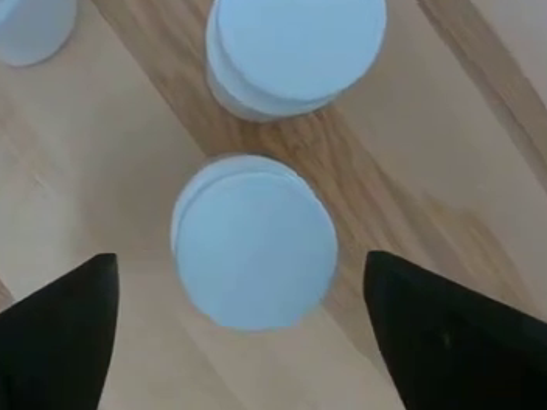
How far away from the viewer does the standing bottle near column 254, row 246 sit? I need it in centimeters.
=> Roughly 10.9cm.
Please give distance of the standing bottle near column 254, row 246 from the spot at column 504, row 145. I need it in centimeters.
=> Roughly 12.0cm.
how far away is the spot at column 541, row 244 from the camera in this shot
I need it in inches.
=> Roughly 7.7in.
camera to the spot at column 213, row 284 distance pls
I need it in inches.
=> Roughly 4.3in.
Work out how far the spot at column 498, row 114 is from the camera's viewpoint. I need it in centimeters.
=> Roughly 18.7cm.
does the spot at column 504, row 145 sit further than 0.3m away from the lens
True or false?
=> False.
